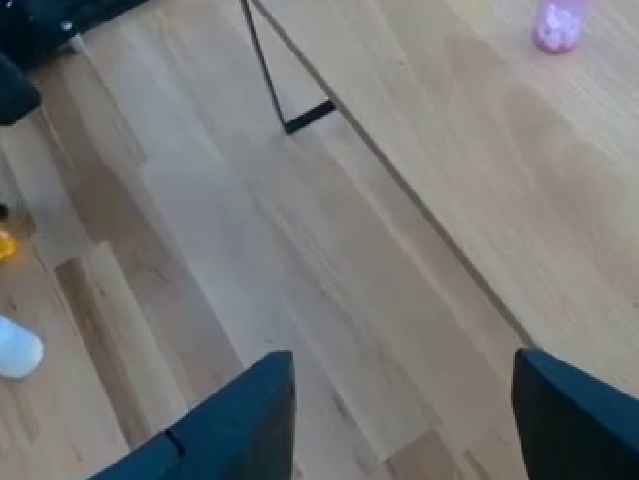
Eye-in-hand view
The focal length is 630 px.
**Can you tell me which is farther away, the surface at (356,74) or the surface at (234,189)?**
the surface at (234,189)

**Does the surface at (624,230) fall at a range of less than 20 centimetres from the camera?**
no

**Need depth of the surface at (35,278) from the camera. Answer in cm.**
48 centimetres

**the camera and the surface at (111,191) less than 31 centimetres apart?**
no

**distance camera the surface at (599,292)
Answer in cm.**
25 centimetres

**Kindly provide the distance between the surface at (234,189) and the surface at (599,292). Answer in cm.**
31 centimetres

